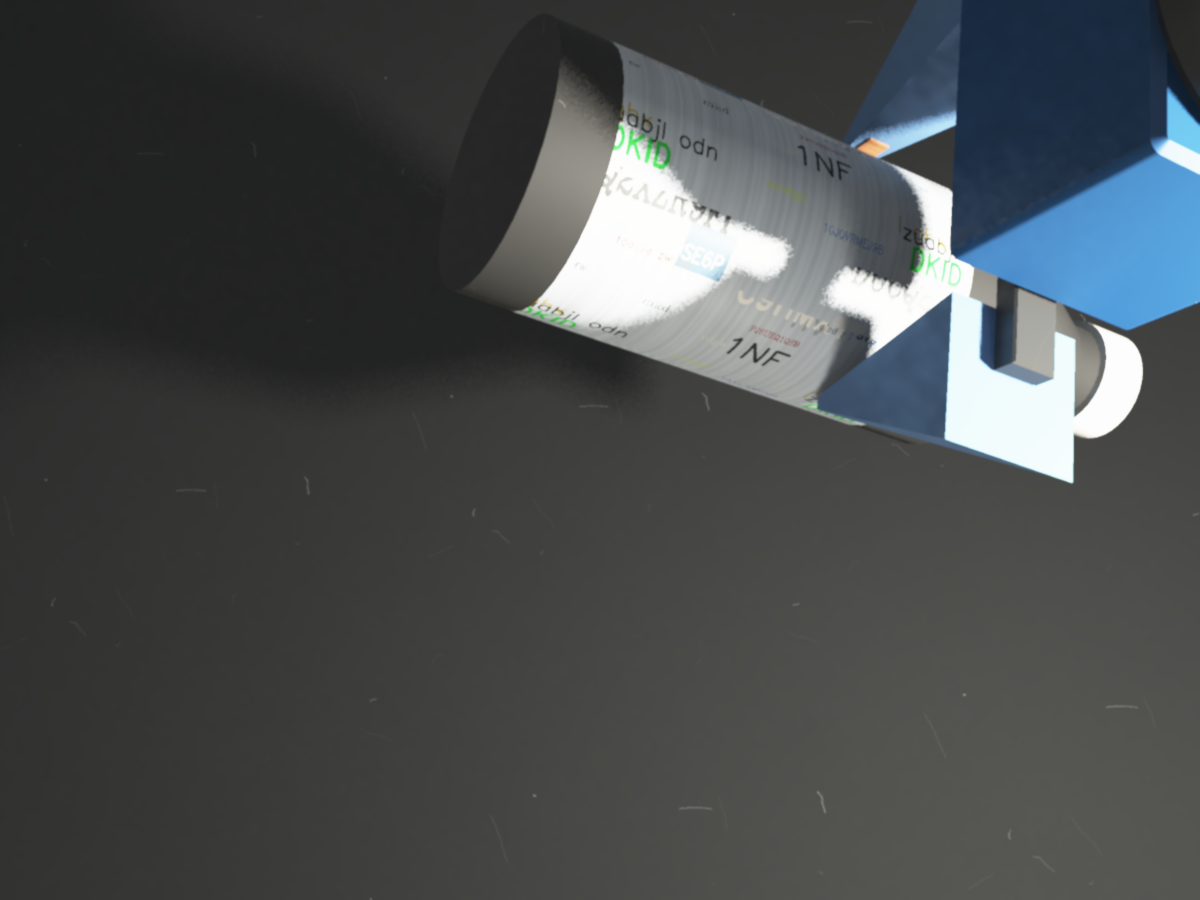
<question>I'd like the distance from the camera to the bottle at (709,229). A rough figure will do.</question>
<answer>29 cm</answer>
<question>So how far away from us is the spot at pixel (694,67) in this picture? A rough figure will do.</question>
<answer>69 cm</answer>
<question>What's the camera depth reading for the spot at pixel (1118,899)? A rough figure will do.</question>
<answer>53 cm</answer>
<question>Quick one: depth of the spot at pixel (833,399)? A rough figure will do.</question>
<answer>31 cm</answer>
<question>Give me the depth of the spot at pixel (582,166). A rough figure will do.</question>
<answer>28 cm</answer>
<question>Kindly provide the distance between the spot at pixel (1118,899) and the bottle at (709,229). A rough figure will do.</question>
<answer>38 cm</answer>
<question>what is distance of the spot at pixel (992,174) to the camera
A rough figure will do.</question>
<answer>25 cm</answer>
